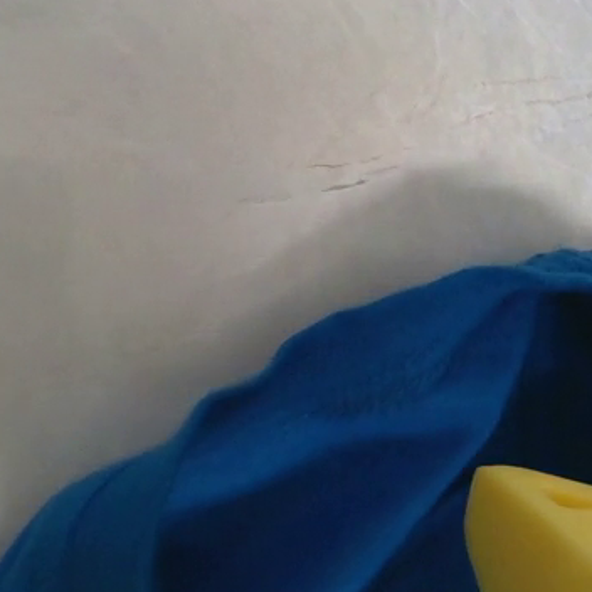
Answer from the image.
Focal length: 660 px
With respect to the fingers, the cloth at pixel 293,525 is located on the right.
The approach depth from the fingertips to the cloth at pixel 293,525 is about 0.014 m.
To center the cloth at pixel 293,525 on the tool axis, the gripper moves 0.014 m right and 0.020 m down.
